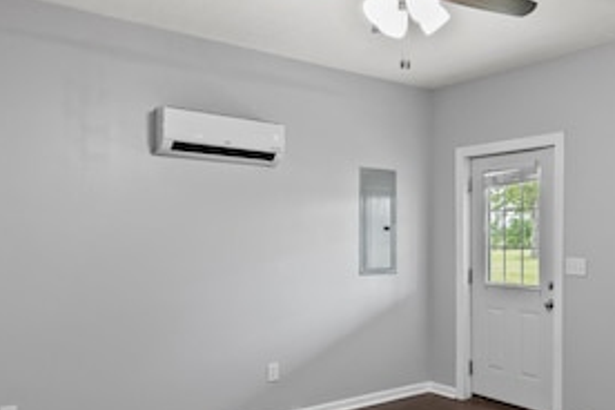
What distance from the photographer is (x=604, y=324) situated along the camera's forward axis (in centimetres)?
373

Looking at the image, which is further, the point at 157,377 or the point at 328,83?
the point at 328,83

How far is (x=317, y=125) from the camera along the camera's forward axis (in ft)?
15.3

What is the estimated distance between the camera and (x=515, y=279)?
14.6 ft

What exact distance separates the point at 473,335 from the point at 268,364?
5.55 ft

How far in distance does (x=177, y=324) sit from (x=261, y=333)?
0.59 metres

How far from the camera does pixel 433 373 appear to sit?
5.12 meters

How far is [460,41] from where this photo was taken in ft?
12.7

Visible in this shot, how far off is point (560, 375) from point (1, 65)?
3854 millimetres

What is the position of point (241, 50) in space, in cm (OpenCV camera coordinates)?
(-40, -103, 435)

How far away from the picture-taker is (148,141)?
4.00 metres

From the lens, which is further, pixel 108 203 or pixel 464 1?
pixel 108 203

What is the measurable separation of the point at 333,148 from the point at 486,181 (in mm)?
1249

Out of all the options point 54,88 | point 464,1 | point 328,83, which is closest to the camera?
point 464,1

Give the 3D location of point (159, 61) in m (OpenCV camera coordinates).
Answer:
(-0.86, -0.87, 4.06)

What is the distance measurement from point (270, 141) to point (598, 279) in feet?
7.84

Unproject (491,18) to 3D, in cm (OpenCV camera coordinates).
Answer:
(107, -106, 344)

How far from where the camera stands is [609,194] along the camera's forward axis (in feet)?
12.3

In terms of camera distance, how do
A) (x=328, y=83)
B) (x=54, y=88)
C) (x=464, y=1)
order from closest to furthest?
(x=464, y=1), (x=54, y=88), (x=328, y=83)

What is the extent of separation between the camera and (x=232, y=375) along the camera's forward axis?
420 centimetres

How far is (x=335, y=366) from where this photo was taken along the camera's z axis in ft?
15.2

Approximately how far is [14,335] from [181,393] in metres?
1.01
